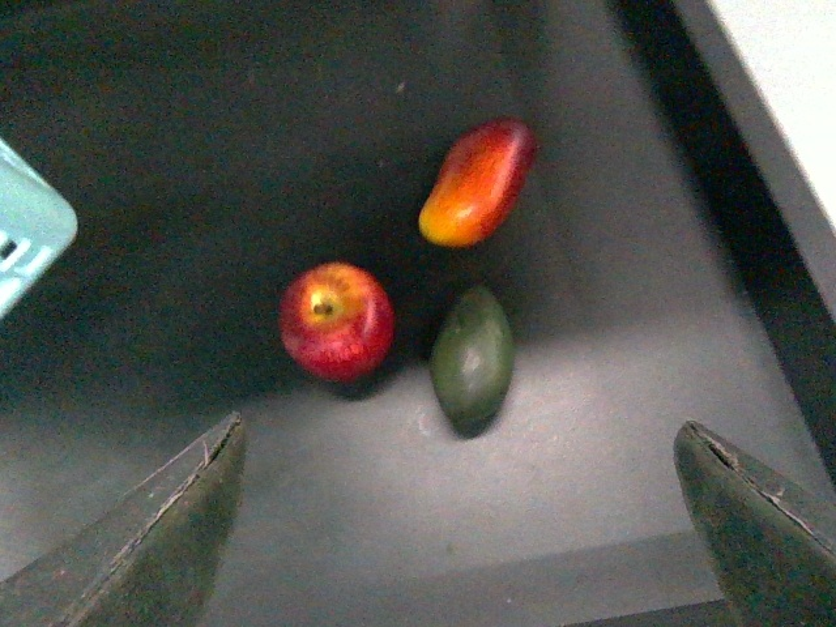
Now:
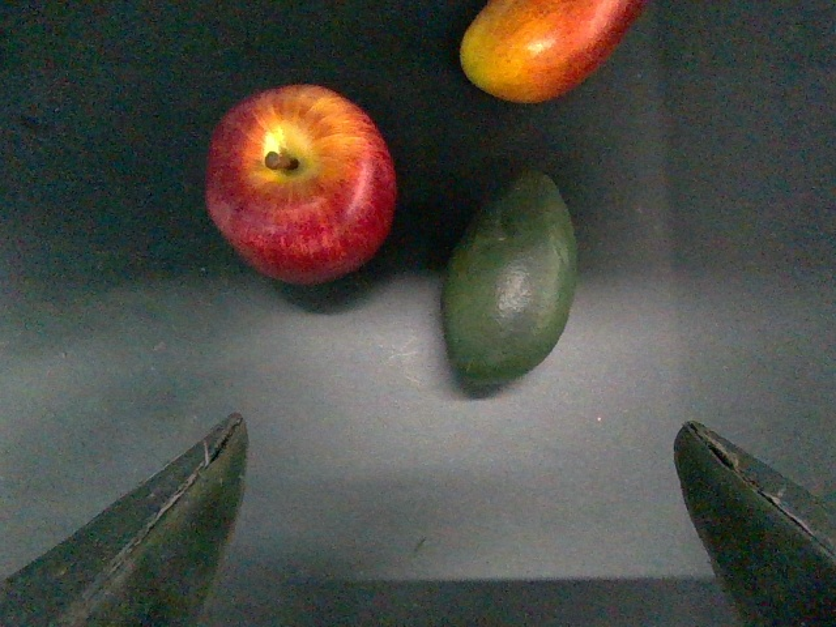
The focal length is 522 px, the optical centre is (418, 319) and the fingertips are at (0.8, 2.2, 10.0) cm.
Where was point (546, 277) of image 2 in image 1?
[488, 347]
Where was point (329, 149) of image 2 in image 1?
[349, 297]
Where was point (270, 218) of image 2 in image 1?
[321, 342]
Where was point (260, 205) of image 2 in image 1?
[314, 336]
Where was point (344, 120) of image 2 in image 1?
[355, 279]
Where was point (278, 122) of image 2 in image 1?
[318, 287]
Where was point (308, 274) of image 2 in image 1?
[346, 372]
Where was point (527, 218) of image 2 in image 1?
[471, 315]
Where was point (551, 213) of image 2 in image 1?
[487, 308]
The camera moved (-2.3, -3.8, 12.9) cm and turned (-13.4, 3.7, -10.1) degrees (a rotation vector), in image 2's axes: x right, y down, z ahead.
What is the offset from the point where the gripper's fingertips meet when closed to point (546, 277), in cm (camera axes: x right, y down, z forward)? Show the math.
Same point in image 1: (488, 347)
Lens distortion: small
Corrected for the turn = (488, 347) rotated by (13.4, -3.7, 10.1) degrees = (459, 234)
Shift in x = 459 - 546 = -87 px
Pixels from centre = 459 - 418 = 41 px
Depth = (focal length * move right - pixels from centre * move ahead) / shift = (522 * (-2.3) - 41 * 12.9) / (-87) = (-1200.6 - 528.9) / (-87) = -1729.5 / (-87) = 19.9 cm
Right of the camera = (x - centre x) * depth / focal length = (546 - 418) * 19.9 / 522 = 4.9 cm
Down from the camera = (y - centre y) * depth / focal length = (277 - 319) * 19.9 / 522 = -1.6 cm
From the fingertips = (right, down, depth) - fingertips = (4.9, -1.6, 19.9) - (0.8, 2.2, 10.0) = (4.1, -3.8, 9.9) cm
Is that point where the fingertips would close? no
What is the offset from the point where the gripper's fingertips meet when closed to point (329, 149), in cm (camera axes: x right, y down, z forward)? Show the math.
Same point in image 1: (349, 297)
Lens distortion: small
Corrected for the turn = (349, 297) rotated by (13.4, -3.7, 10.1) degrees = (327, 155)
Shift in y = 155 - 149 = 6 px, too small to triangulate
Depth by eye ~ 19.4 cm
Right of the camera = (x - centre x) * depth / focal length = (329 - 418) * 19.4 / 522 = -3.3 cm
Down from the camera = (y - centre y) * depth / focal length = (149 - 319) * 19.4 / 522 = -6.3 cm
From the fingertips = (right, down, depth) - fingertips = (-3.3, -6.3, 19.4) - (0.8, 2.2, 10.0) = (-4.1, -8.5, 9.4) cm
Is that point where the fingertips would close? no
